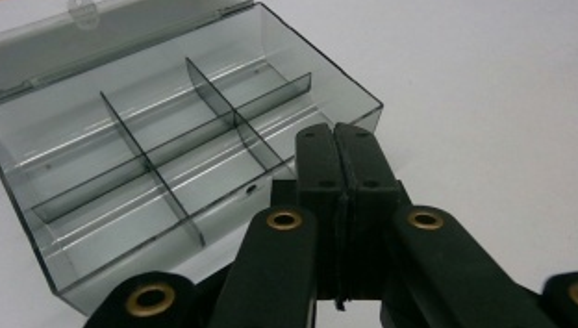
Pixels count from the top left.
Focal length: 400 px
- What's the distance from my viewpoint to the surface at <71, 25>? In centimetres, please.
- About 33.7 centimetres
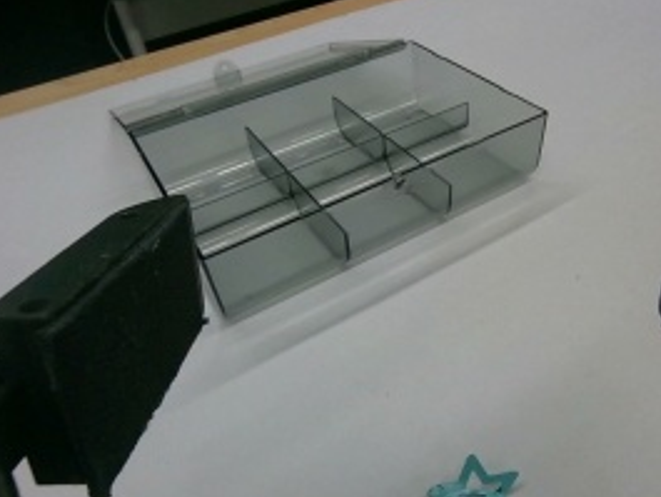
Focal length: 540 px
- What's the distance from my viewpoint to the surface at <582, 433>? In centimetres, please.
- About 18.6 centimetres
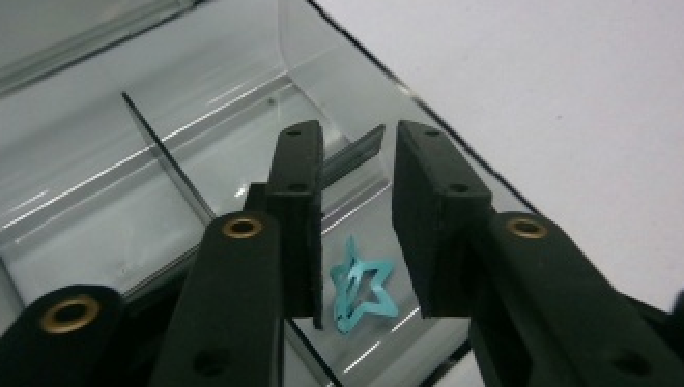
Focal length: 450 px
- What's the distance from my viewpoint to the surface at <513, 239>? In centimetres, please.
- About 7.0 centimetres
